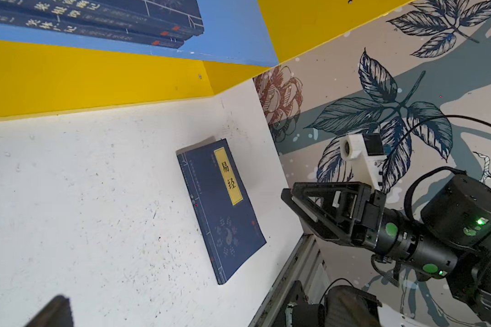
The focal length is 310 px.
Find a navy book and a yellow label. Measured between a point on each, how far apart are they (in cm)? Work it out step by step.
Navy book: pixel (233, 236), depth ≈ 48.7 cm
Yellow label: pixel (221, 155), depth ≈ 52.8 cm
Gap in the image plane ≈ 11.9 cm
Depth gap = 52.8 − 48.7 = 4.1 cm
Distance = √(gap in the image plane² + depth gap²) = √(11.9² + 4.1²) = 12.6 cm
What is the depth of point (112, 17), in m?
0.172
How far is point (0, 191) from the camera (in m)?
0.249
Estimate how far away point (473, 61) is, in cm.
62.1
